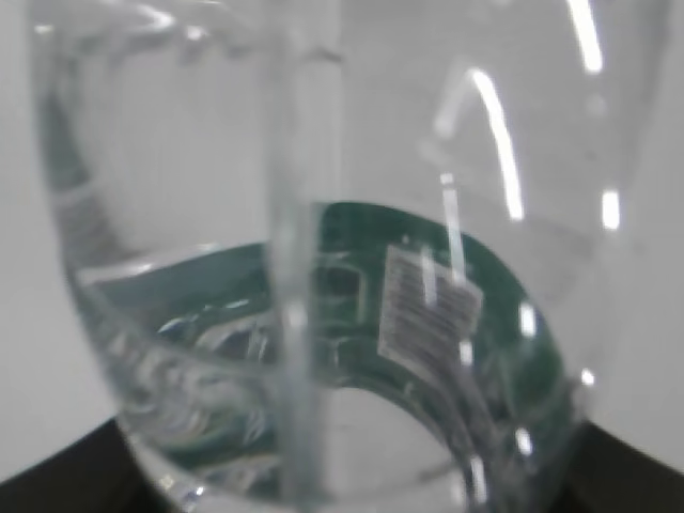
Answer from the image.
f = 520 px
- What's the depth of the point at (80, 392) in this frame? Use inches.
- about 14.5 in
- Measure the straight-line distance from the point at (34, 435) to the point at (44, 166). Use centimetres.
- about 16.3 cm
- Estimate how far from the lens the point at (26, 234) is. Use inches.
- about 12.2 in
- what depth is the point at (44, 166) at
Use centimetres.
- about 32.6 cm
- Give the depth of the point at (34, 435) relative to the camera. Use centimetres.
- about 31.7 cm
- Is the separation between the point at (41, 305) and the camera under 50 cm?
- yep
